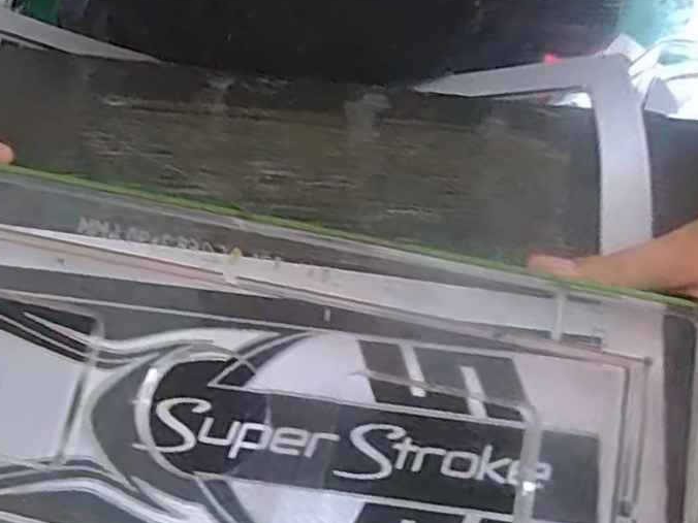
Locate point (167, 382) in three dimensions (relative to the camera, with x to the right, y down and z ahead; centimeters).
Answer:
(-6.4, 4.2, 23.1)

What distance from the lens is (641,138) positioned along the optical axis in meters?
0.269

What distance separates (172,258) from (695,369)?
17.4 cm

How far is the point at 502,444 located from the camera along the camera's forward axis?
23.7 centimetres

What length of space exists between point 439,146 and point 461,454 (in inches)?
4.49

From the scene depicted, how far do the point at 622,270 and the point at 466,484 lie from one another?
3.48 inches

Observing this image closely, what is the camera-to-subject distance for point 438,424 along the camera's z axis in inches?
9.34

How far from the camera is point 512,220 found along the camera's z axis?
262 millimetres

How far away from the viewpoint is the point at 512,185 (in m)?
0.265

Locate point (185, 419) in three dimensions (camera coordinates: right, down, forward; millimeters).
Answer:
(-57, 54, 230)

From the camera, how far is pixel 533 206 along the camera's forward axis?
0.264 m

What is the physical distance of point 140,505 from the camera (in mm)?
217

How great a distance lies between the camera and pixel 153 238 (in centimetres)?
23.3

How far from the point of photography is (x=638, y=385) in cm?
23.0

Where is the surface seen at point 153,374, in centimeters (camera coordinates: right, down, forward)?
(-6.8, 3.9, 23.0)

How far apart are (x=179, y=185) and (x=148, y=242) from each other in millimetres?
33

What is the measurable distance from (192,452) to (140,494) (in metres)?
0.021

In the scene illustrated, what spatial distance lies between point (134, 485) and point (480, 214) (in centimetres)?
15.6
